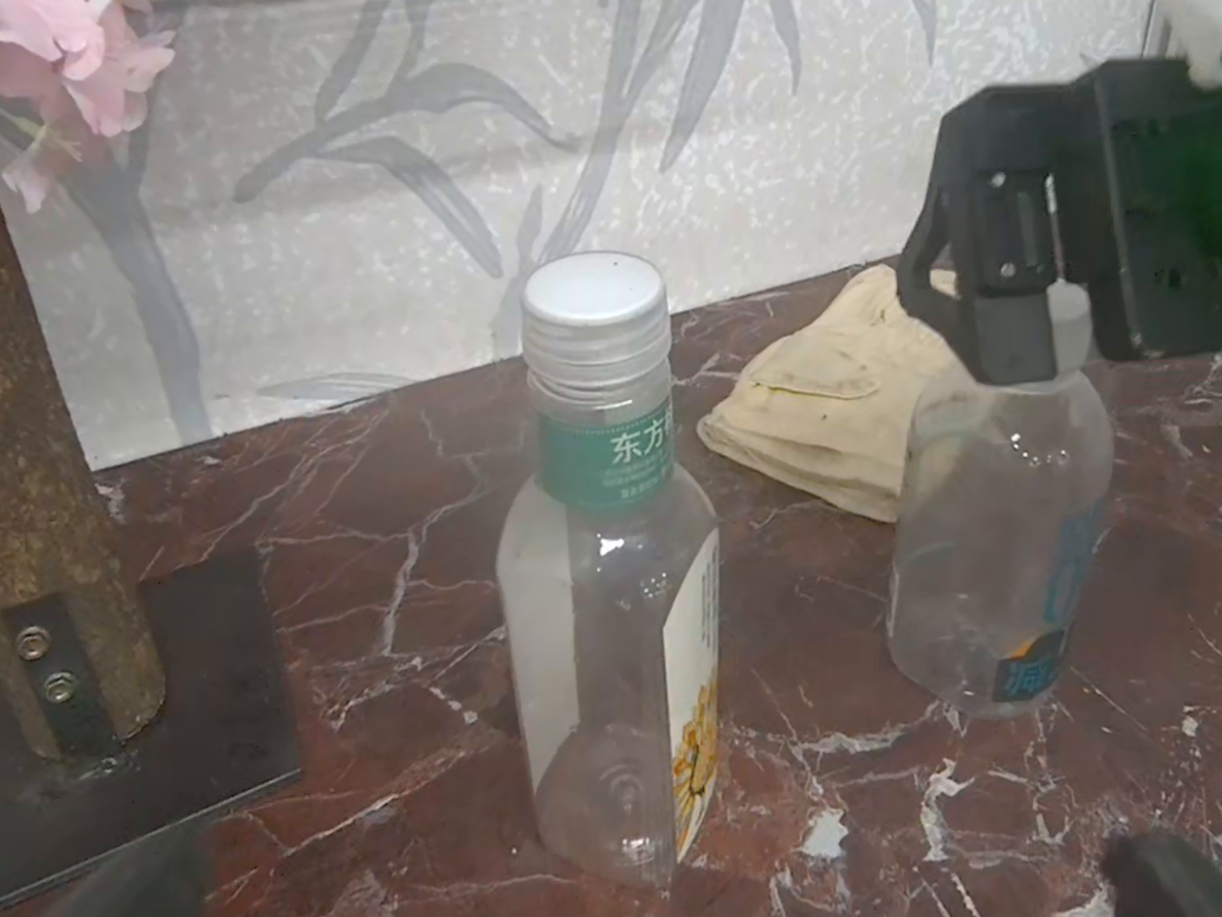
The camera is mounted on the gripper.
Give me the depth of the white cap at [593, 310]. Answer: Roughly 24.3 centimeters from the viewpoint.
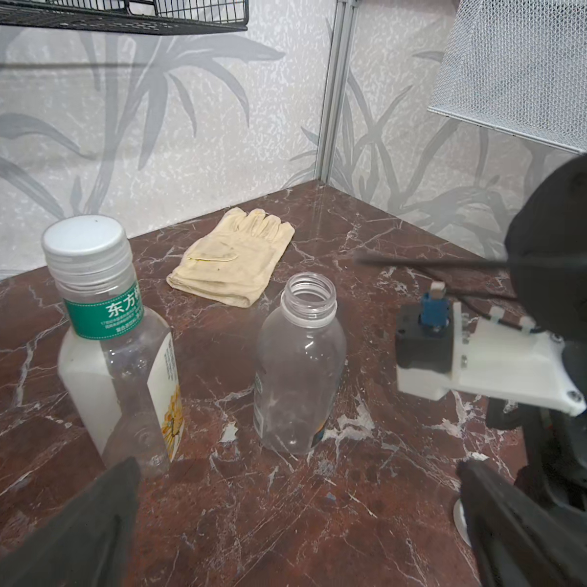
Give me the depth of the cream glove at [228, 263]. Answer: Roughly 51.4 centimeters from the viewpoint.
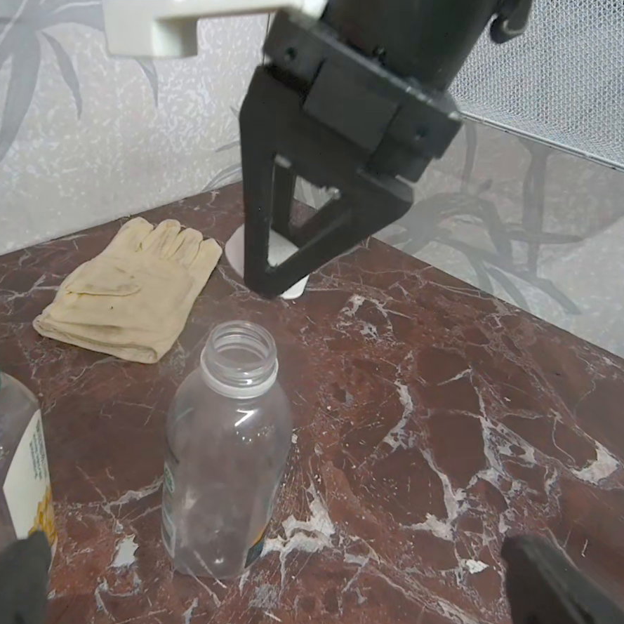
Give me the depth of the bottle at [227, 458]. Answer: Roughly 24.9 centimeters from the viewpoint.
